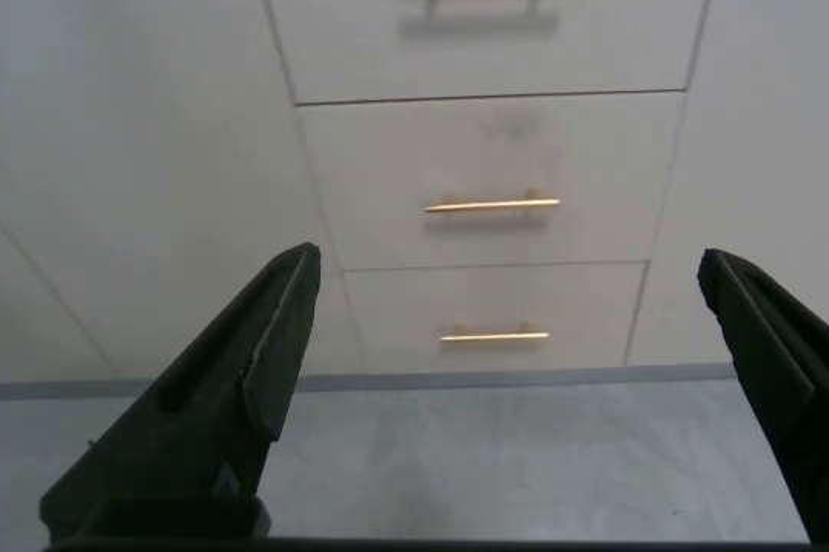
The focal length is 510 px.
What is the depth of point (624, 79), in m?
0.529
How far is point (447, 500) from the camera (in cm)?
73.8
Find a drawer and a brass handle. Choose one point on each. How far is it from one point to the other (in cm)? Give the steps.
Drawer: at (375, 48), depth ≈ 50.0 cm
Brass handle: at (459, 336), depth ≈ 77.9 cm
Gap across the image ≈ 32.9 cm
Depth gap = 77.9 - 50.0 = 27.9 cm
Distance = sqrt(gap across the image^2 + depth gap^2) = sqrt(32.9^2 + 27.9^2) = 43.1 cm
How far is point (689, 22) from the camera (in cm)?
49.3
